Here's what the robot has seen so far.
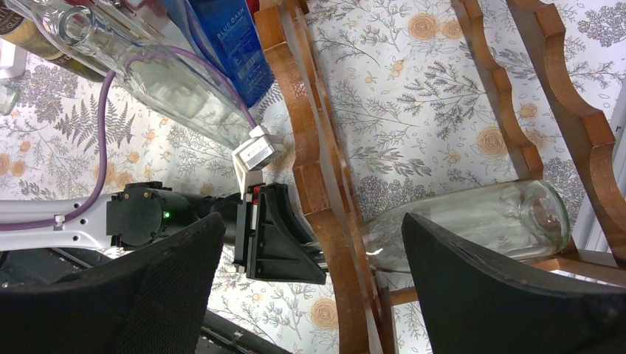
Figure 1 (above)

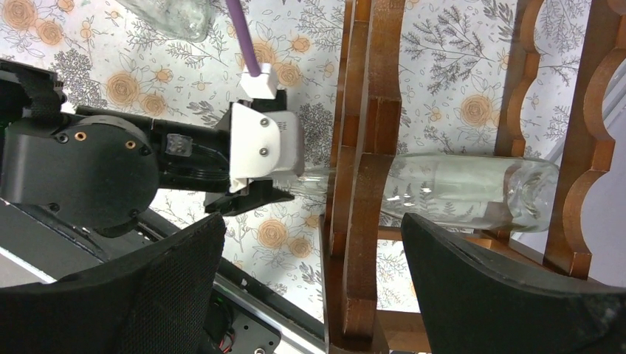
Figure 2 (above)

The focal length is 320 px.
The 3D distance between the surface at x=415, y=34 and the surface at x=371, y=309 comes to 350 mm.
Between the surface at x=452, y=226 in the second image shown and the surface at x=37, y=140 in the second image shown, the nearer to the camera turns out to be the surface at x=37, y=140 in the second image shown.
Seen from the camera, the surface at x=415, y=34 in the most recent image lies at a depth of 389 mm.
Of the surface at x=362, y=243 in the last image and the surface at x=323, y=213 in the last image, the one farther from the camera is the surface at x=323, y=213 in the last image.
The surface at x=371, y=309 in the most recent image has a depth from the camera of 157 mm.
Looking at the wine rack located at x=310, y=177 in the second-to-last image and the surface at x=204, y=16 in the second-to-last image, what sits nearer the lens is the wine rack located at x=310, y=177 in the second-to-last image.
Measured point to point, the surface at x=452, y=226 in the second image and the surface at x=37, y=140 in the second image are 381 mm apart.
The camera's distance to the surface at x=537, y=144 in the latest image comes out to 410 mm.
